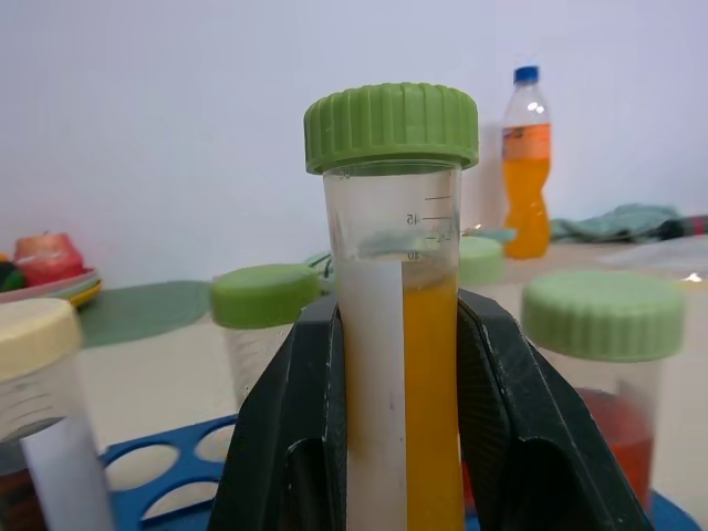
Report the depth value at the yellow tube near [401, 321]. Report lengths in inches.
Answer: roughly 3.1 in
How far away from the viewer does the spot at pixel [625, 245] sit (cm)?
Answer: roughly 59.3 cm
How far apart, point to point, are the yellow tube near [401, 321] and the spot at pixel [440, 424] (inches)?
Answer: roughly 0.9 in
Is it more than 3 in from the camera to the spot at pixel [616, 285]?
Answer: yes
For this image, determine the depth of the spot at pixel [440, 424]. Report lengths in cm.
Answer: roughly 8.2 cm
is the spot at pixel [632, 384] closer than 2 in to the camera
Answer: no
